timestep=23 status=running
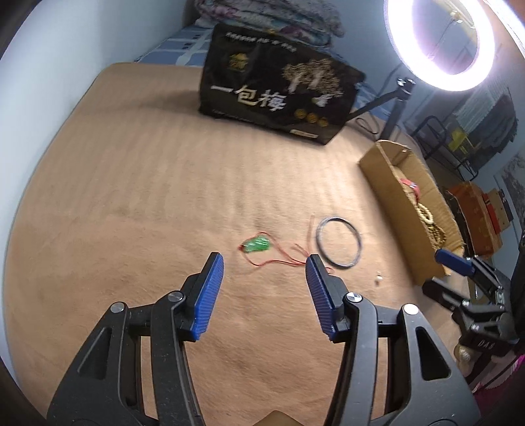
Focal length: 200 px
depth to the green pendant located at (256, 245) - 20.5 centimeters
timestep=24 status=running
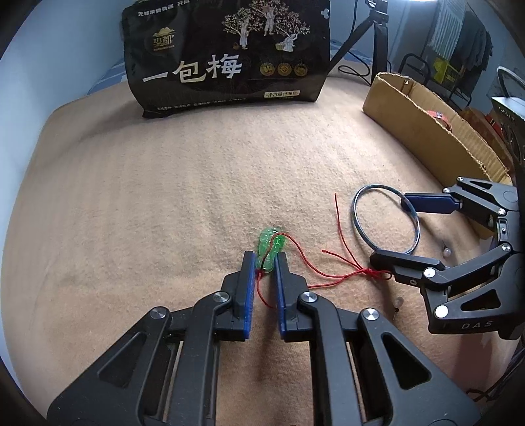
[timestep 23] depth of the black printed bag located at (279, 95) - 26.3 centimeters
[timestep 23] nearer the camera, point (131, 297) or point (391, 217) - Point (131, 297)
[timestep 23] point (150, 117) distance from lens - 24.6 centimeters
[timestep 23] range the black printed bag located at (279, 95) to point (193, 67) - 25.1 centimeters
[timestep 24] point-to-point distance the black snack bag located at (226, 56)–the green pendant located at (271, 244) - 19.5 centimeters
